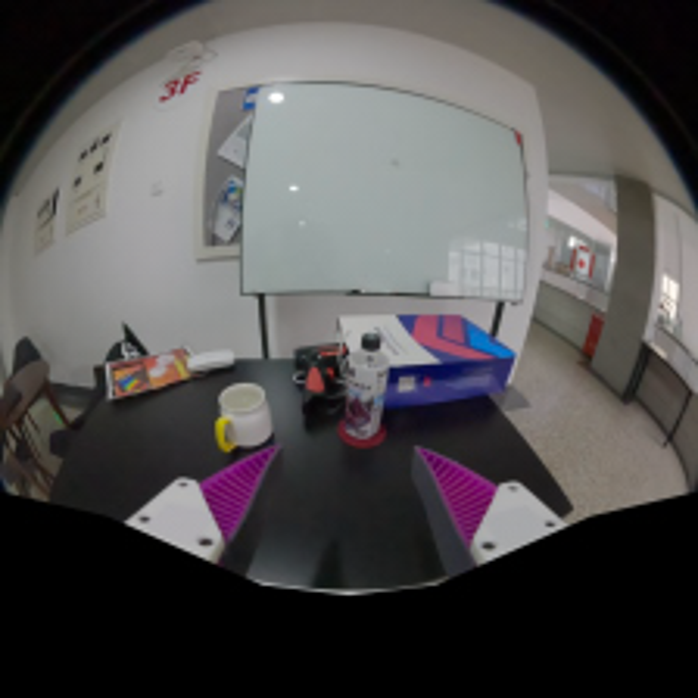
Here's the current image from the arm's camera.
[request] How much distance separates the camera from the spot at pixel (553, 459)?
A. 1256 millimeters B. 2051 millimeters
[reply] A
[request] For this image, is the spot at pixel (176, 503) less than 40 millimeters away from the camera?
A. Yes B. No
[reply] B
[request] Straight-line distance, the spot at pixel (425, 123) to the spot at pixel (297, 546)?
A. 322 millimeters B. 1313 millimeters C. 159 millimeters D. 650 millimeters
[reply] B
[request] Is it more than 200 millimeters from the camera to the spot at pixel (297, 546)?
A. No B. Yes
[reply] B
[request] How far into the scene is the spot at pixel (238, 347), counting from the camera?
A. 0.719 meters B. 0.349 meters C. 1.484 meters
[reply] C
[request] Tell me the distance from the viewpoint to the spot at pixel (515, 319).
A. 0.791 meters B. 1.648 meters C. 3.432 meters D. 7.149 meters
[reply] B
